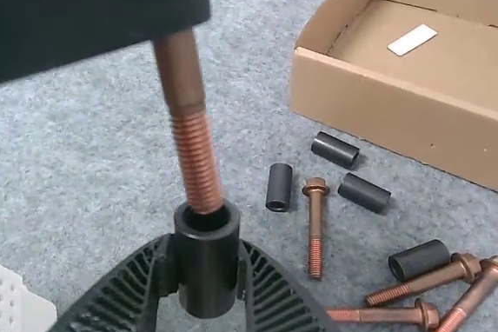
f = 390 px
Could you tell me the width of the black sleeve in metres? about 0.020 m
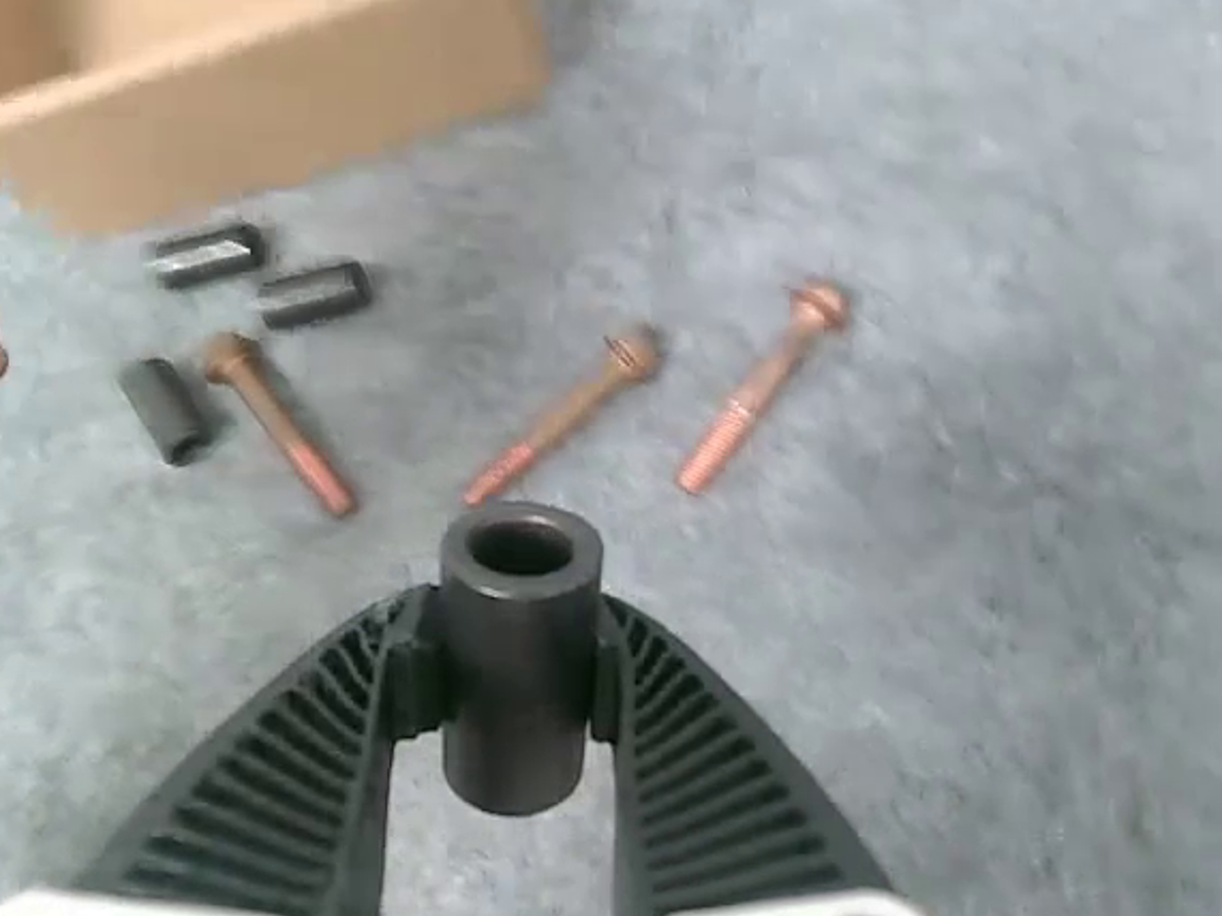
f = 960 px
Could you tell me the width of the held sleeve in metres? about 0.018 m
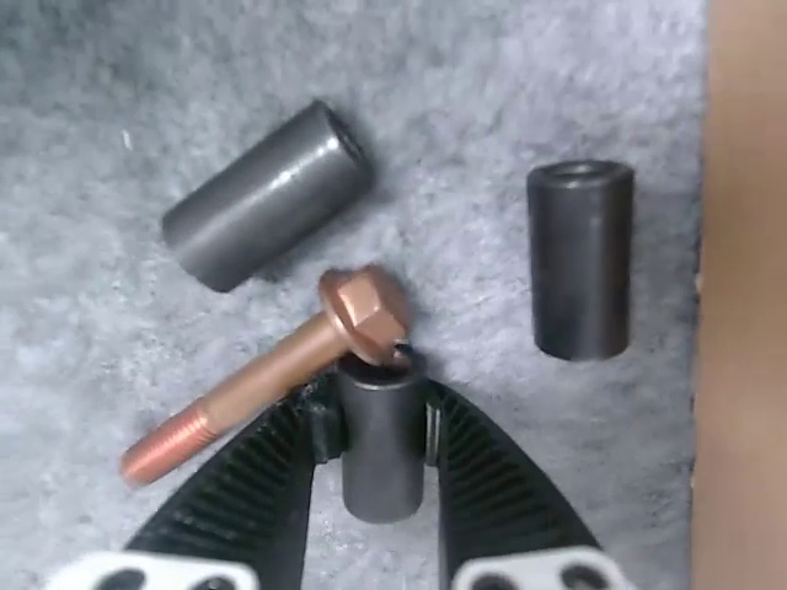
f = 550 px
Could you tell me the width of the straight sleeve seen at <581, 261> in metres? about 0.017 m
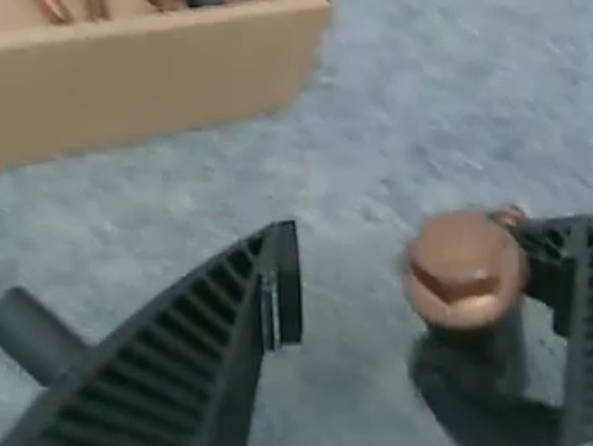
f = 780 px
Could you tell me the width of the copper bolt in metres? about 0.021 m
